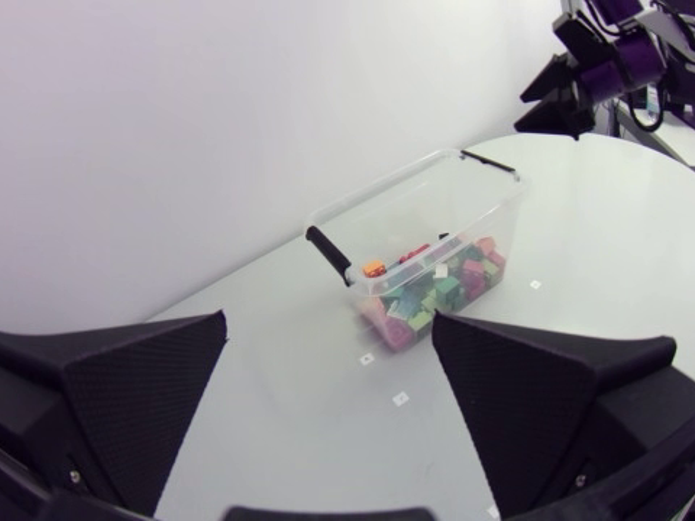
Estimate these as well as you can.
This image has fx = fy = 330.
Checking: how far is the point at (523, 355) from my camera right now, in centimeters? 6 centimeters
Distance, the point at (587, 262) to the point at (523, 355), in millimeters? 555 millimeters
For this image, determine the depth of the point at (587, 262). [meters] 0.46 meters
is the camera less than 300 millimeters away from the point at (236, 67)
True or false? False
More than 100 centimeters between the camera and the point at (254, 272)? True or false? False
